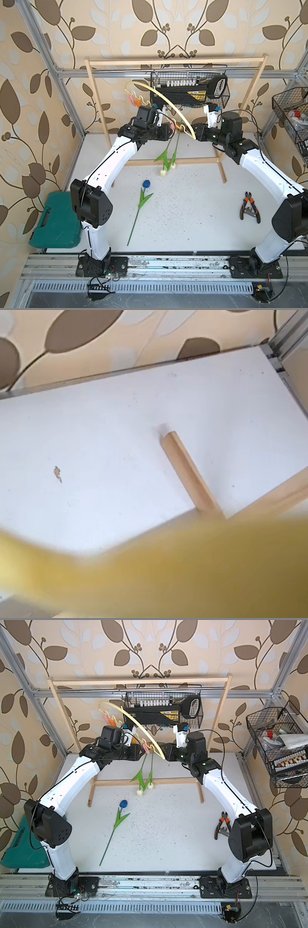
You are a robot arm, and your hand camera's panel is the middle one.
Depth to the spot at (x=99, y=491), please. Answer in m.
Estimated at 0.457 m.
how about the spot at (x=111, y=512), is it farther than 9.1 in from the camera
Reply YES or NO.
YES
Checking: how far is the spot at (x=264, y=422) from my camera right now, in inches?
I'd say 25.1 in.
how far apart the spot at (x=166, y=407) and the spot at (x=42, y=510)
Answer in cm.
It comes to 23.6 cm.
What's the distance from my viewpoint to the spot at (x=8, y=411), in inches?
Approximately 17.7 in.
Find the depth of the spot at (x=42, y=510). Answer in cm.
That's 41.5 cm.
